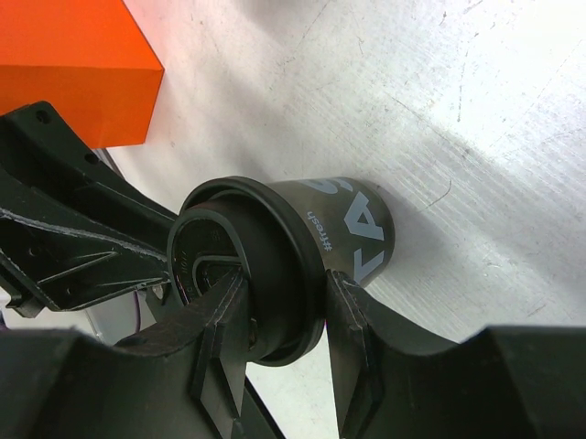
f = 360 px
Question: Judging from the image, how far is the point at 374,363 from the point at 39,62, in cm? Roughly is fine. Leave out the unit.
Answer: 35

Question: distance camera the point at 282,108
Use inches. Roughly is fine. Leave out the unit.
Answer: 10

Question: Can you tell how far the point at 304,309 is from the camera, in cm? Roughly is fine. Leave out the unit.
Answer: 14

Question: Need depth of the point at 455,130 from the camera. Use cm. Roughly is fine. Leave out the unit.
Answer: 17

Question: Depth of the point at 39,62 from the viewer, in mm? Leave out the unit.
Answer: 291

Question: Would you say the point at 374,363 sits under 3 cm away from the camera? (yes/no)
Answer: no

